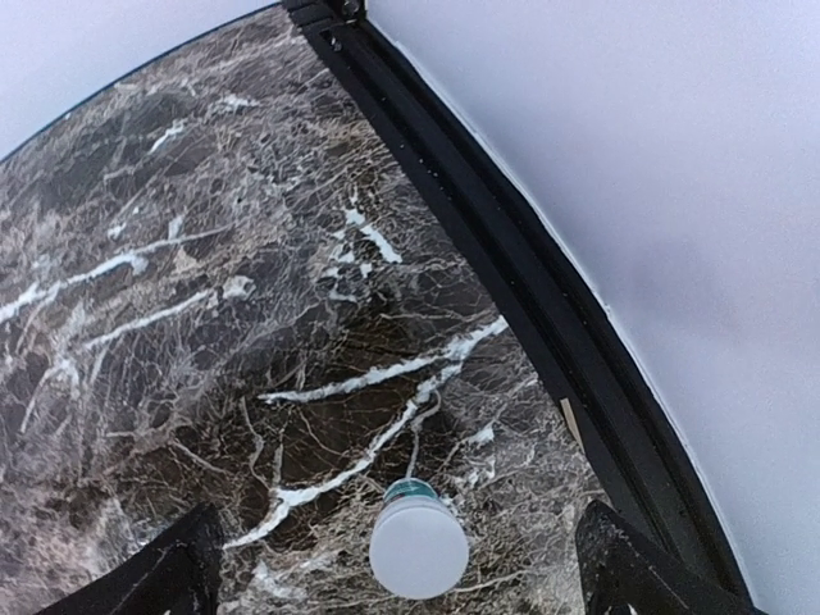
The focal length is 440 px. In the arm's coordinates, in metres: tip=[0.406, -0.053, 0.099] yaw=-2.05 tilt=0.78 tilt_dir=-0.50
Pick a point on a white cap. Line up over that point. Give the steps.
White cap: at (419, 550)
Spot straight below the gripper: (399, 531)
Error right in the image ≈ 0.005 m
Error up in the image ≈ -0.004 m
Image right, in the arm's axes = (cos(yaw), sin(yaw)) = (cos(-2.05), sin(-2.05)) = (-0.461, -0.887)
Image up, in the arm's axes = (-sin(yaw), cos(yaw)) = (0.887, -0.461)
Move = error right × image right + error up × image up = 0.005 × (-0.461, -0.887) + (-0.004) × (0.887, -0.461) = (-0.006, -0.003) m
New position = tip + move = (0.406, -0.053) + (-0.006, -0.003) = (0.400, -0.056) m
Distance to move = √((-0.006)² + (-0.003)²) = 0.007 m
Lined up to begin with (within 0.02 m)? 0.007 < 0.02, so yes
